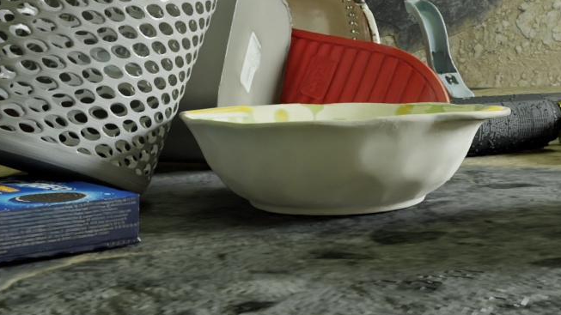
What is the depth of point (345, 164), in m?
0.47
